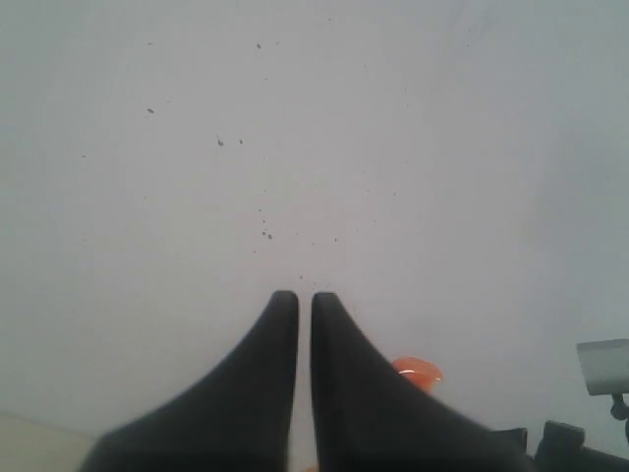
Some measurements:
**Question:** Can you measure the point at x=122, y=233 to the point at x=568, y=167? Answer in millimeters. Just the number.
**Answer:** 578

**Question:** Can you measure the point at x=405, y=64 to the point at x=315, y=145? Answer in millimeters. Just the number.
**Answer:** 146

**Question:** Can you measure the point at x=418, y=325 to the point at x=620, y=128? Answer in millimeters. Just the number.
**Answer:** 371

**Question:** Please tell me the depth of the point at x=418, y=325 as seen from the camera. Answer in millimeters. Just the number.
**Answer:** 660

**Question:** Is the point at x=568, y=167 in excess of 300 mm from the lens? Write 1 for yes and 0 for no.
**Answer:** 1

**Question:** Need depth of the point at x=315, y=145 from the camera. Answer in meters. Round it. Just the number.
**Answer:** 0.60

